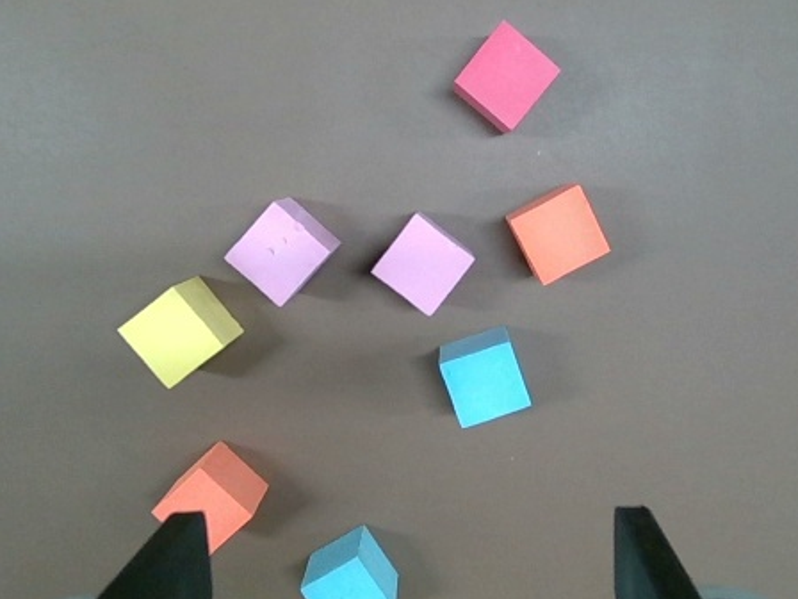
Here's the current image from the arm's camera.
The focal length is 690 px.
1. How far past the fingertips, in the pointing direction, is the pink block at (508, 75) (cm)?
38.7 cm.
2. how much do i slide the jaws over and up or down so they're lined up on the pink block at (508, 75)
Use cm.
Right by 5.3 cm; up by 16.3 cm.
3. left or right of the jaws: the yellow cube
Left.
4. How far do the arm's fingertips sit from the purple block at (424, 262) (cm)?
38.7 cm.
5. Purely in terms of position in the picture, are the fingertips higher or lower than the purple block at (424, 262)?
Lower.
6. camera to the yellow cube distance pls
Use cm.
55.1 cm.
